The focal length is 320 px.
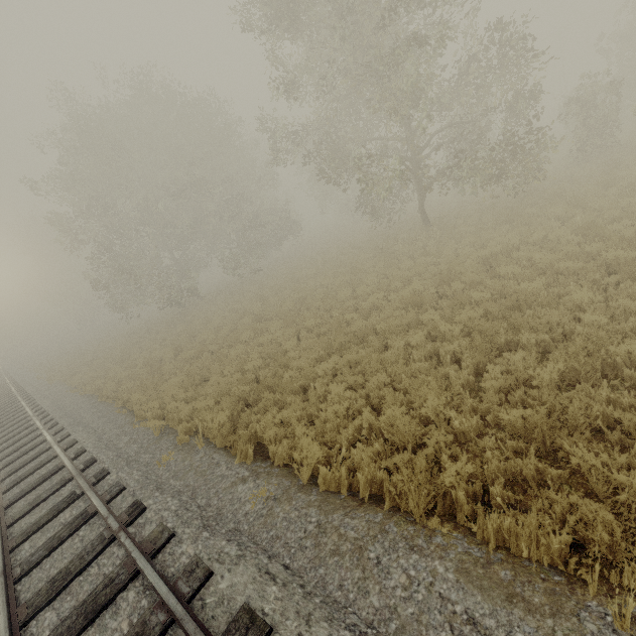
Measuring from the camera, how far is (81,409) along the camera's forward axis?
13703 mm

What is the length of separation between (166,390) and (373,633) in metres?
9.97

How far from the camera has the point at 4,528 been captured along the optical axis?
7.07 meters

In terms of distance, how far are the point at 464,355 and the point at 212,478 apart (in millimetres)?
5623

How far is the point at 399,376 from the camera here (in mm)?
6974

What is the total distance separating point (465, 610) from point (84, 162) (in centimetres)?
2721

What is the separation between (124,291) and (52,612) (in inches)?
1120

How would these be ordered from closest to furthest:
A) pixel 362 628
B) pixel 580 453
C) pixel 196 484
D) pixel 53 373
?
pixel 362 628 < pixel 580 453 < pixel 196 484 < pixel 53 373

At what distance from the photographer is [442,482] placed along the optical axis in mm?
4336

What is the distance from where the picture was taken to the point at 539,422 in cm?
435

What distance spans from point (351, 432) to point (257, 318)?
11325mm

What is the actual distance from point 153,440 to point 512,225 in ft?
51.4

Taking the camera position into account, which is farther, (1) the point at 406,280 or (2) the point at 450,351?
(1) the point at 406,280

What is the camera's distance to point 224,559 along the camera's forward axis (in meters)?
4.29

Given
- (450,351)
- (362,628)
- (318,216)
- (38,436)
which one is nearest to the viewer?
(362,628)

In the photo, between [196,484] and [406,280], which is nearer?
[196,484]

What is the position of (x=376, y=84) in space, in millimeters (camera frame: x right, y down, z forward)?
(2533, -10137, 13990)

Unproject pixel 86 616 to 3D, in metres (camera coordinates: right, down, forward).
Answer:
(-3.07, 3.95, 4.28)

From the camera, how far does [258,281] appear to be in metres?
27.4

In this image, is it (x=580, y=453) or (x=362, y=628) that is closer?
(x=362, y=628)

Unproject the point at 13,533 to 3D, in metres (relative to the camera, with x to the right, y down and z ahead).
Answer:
(-6.50, 4.61, 6.91)

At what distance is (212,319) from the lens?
21.0 metres
